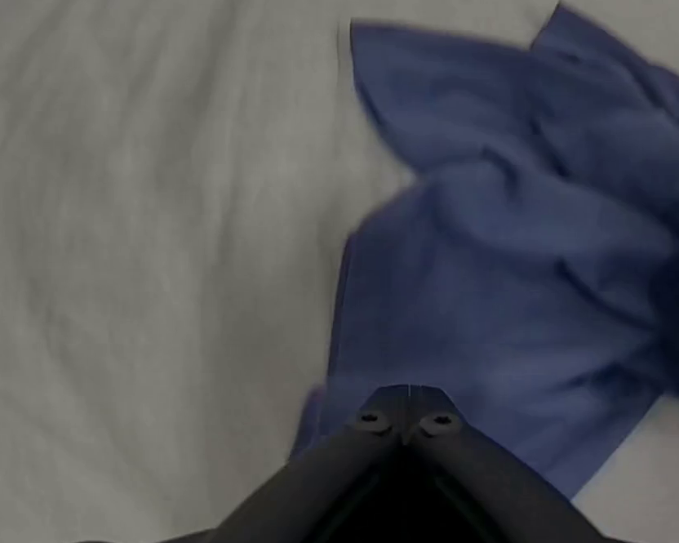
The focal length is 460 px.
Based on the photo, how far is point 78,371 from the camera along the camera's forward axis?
6.91 inches

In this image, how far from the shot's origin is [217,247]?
203mm

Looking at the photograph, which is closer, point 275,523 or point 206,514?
point 275,523

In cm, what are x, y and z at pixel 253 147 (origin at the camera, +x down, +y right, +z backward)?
(-6.2, -4.5, -22.8)

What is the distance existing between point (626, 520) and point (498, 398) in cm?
8.3

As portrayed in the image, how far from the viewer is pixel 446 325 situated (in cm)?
18.7

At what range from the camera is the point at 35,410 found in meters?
0.167

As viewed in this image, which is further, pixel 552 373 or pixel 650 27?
pixel 650 27

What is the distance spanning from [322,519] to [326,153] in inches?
7.36

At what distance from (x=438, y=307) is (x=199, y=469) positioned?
0.378 ft

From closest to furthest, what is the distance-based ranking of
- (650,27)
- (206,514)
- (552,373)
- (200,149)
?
(206,514) → (552,373) → (200,149) → (650,27)

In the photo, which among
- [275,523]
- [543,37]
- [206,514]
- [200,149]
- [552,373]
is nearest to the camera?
[275,523]

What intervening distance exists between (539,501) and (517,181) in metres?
0.168

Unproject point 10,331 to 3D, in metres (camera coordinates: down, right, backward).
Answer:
(0.033, -0.150, -0.180)

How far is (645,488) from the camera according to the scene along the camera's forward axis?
16.2 centimetres

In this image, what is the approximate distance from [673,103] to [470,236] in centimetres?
18.2

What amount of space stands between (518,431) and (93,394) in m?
0.171

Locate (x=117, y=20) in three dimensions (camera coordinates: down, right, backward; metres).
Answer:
(-0.166, -0.163, -0.269)

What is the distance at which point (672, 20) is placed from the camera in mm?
315

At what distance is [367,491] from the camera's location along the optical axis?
80 mm

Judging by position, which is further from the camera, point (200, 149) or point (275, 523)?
point (200, 149)

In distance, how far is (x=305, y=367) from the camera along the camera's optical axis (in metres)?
0.184

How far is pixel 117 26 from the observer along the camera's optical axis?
26.6cm
